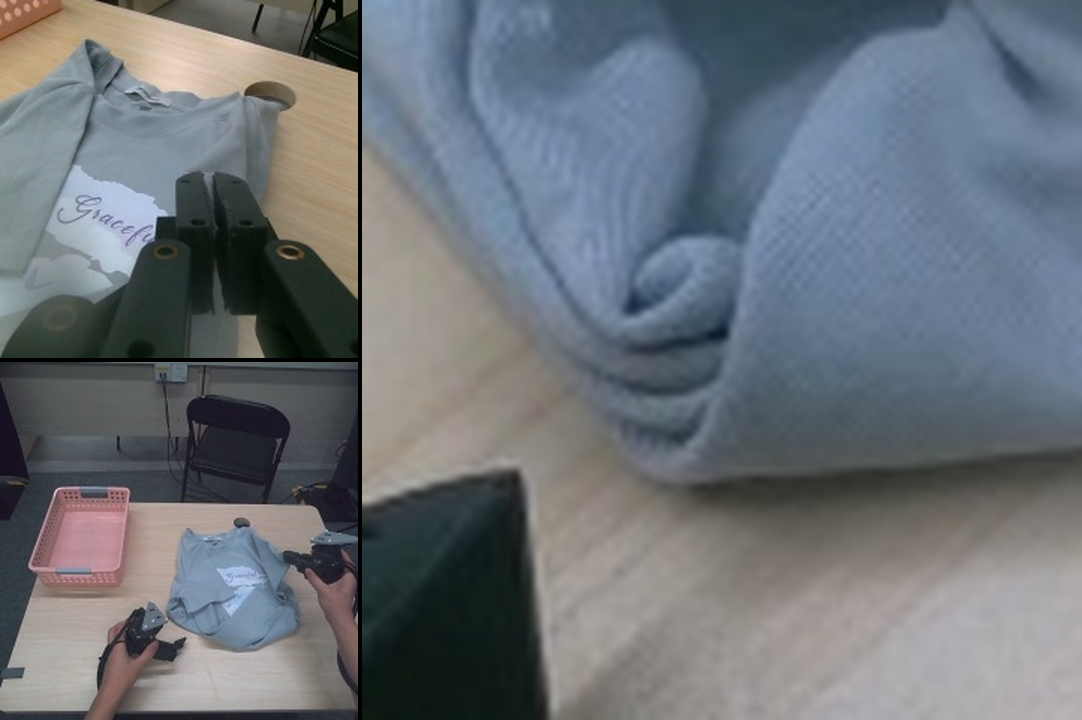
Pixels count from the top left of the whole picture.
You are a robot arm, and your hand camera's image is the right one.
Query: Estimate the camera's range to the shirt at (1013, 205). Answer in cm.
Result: 11.1 centimeters
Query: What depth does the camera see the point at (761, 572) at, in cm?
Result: 11.1 centimeters
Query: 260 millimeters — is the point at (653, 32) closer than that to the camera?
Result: yes
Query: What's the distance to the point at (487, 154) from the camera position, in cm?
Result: 10.7 centimeters
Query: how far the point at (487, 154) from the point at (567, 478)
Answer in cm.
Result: 2.5 centimeters
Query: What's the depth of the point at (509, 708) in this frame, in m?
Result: 0.085 meters
